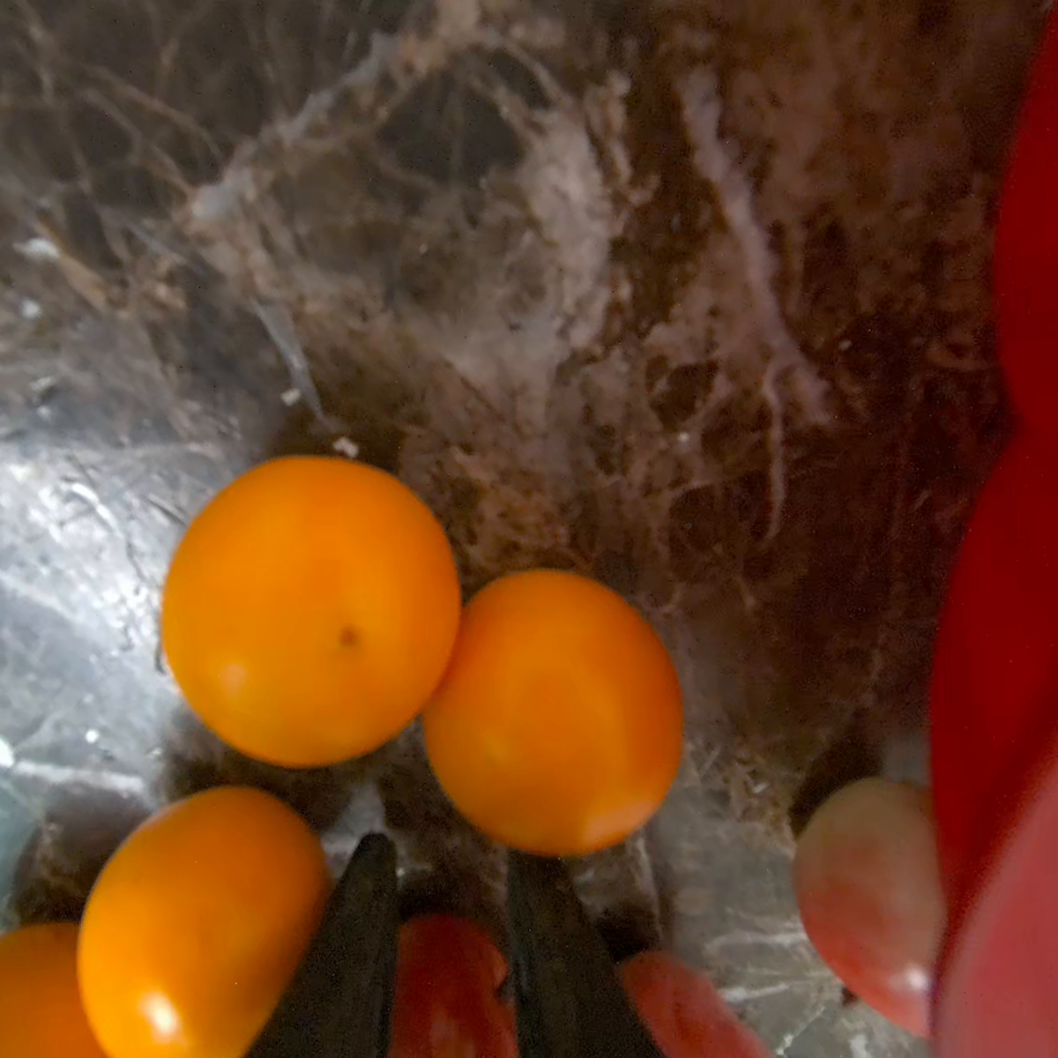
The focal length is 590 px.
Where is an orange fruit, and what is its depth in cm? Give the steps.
Position in the image: (315, 578)
Edge pixels: (171, 565), (447, 657)
Span in the image = sqrt((447 - 171)^2 + (657 - 565)^2) = 291 px
Physical span ≈ 3.0 cm
Distance from the camera = focal length * physical span / span in the image = 590 * 3.0 / 291 = 6.1 cm
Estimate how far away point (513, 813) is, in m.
0.070
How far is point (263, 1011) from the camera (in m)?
0.072
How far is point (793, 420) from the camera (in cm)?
8.6
